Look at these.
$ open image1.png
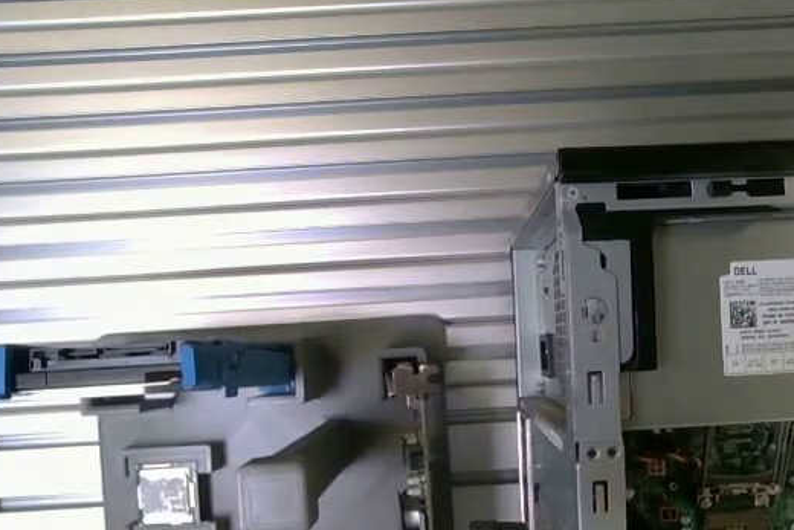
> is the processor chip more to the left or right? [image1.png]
left
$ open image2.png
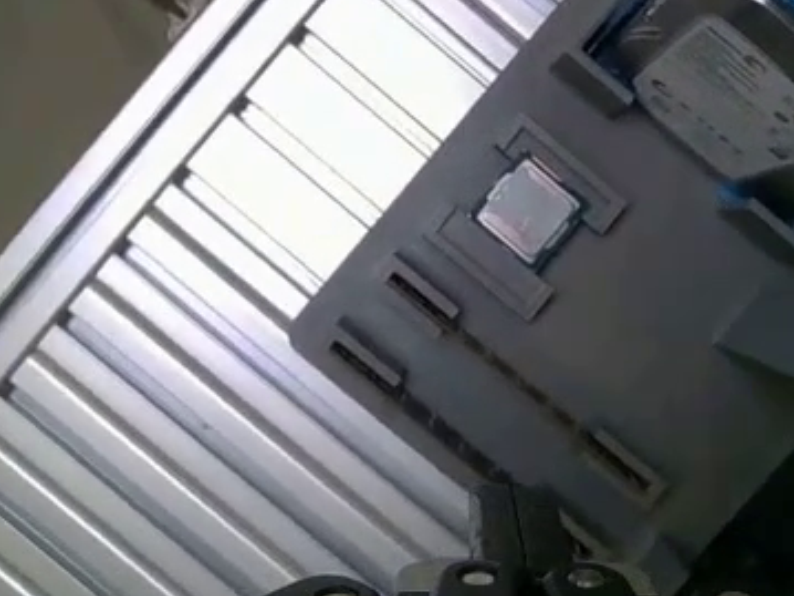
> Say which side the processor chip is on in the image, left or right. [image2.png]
right
